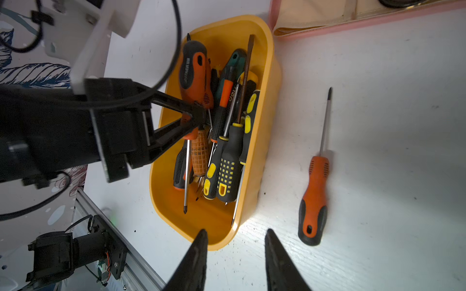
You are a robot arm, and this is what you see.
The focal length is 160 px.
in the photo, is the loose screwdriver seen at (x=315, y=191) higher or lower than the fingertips higher
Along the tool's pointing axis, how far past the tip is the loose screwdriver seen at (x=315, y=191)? approx. 6.6 cm
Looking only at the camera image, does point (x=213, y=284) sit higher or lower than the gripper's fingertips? lower
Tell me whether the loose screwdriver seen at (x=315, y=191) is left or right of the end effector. right
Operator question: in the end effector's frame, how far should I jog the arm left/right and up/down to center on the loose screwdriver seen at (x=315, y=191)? 8.2 cm right, then 2.6 cm down
